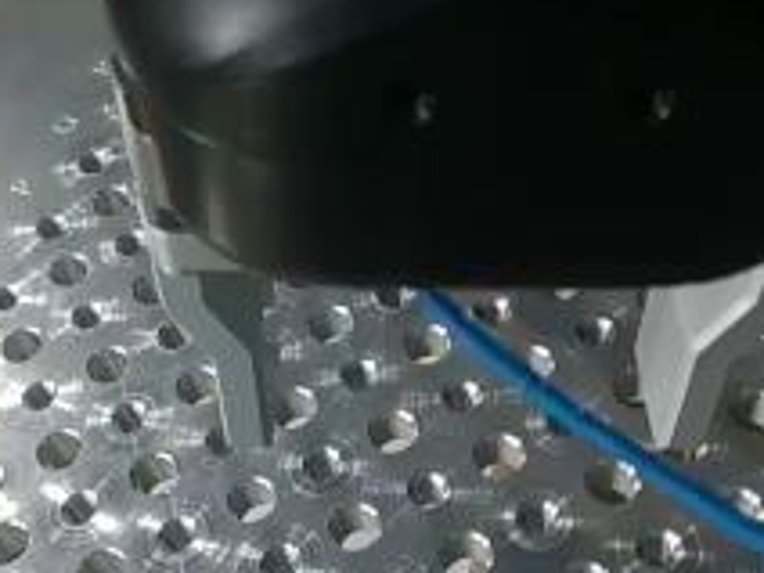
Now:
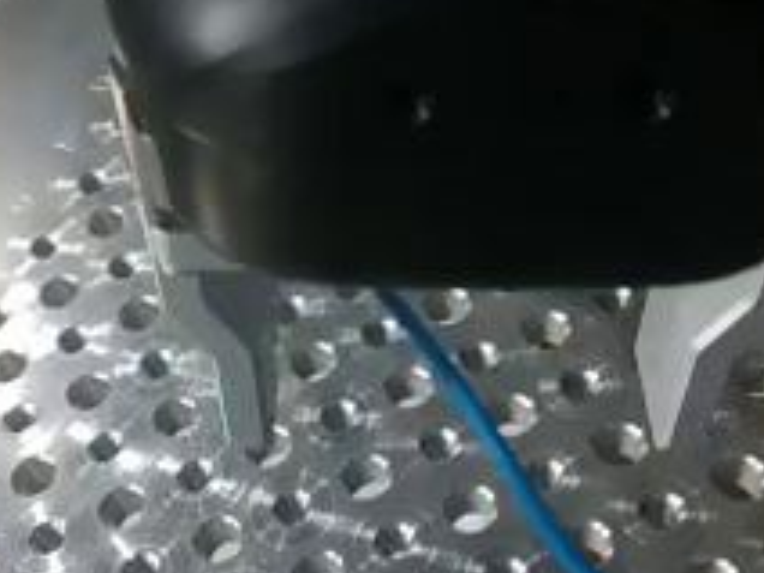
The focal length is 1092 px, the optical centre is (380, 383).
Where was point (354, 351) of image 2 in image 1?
[334, 394]
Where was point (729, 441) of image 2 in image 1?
[722, 473]
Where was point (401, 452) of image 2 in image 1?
[390, 498]
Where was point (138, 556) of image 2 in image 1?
out of view
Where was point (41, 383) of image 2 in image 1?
[9, 443]
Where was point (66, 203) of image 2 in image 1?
[24, 251]
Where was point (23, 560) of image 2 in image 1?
out of view
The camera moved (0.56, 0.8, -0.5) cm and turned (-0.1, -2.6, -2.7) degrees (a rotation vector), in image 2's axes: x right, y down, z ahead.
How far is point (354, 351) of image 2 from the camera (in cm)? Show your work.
Match in image 1: (334, 394)
Lens distortion: small
With the camera's turn undone = (334, 394) rotated by (0.1, 2.6, 2.7) degrees = (383, 391)
Shift in y = 391 - 351 = 40 px
Pixels from centre = 391 - 383 = 8 px
Depth = (focal length × move down - pixels from centre × move ahead) / shift = (1092 × 0.8 - 8 × (-0.5)) / 40 = (873.6 - (-4)) / 40 = 877.6 / 40 = 21.9 cm
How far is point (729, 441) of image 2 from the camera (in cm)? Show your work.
Match in image 1: (722, 473)
Lens distortion: small
With the camera's turn undone = (722, 473) rotated by (0.1, 2.6, 2.7) degrees = (772, 490)
Shift in y = 490 - 441 = 49 px
Pixels from centre = 490 - 383 = 107 px
Depth = (focal length × move down - pixels from centre × move ahead) / shift = (1092 × 0.8 - 107 × (-0.5)) / 49 = (873.6 - (-53.5)) / 49 = 927.1 / 49 = 18.9 cm
